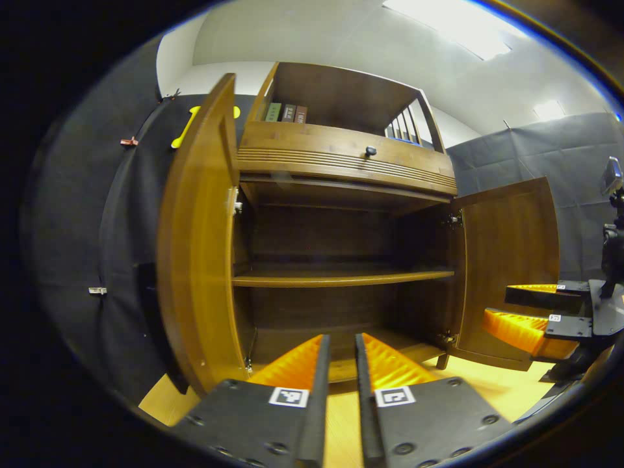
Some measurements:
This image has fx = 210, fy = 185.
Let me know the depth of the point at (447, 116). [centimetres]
151.1 cm
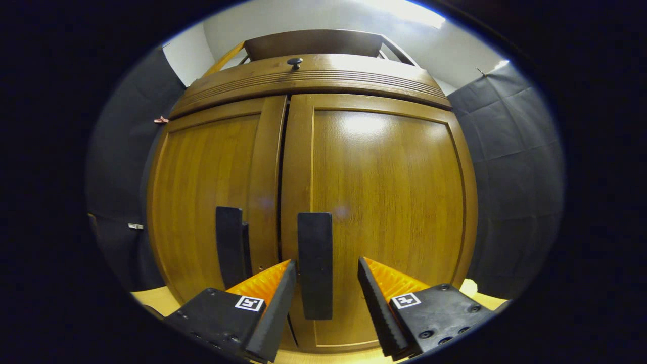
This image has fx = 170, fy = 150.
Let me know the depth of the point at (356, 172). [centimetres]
17.9 cm
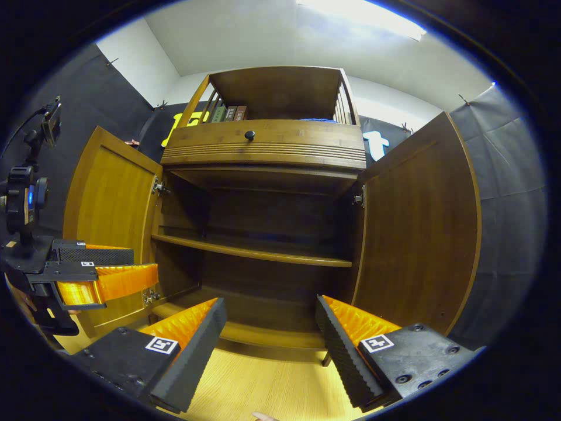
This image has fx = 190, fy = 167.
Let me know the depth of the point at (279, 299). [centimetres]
80.9 cm
